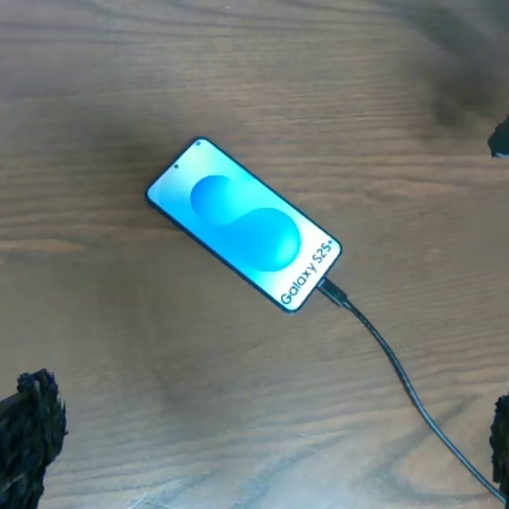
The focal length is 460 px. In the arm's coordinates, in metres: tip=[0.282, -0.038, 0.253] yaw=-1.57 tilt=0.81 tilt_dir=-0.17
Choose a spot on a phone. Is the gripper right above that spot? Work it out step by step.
Phone: at (279, 249)
Where the gripper would land: (213, 416)
Gap right in the picture ≈ 0.045 m
Gap up in the picture ≈ 0.128 m
Picture right, in the arm's axes = (cos(yaw), sin(yaw)) = (cos(-1.57), sin(-1.57)) = (0.001, -1.000)
Picture up, in the arm's axes = (-sin(yaw), cos(yaw)) = (1.000, 0.001)
Move = gap right × picture right + gap up × picture up = 0.045 × (0.001, -1.000) + 0.128 × (1.000, 0.001) = (0.128, -0.045) m
Goal = tip + move = (0.282, -0.038) + (0.128, -0.045) = (0.410, -0.083) m
Distance to move = √(0.128² + (-0.045)²) = 0.136 m
Lined up (within 0.02 m)? 0.136 ≥ 0.02, so no
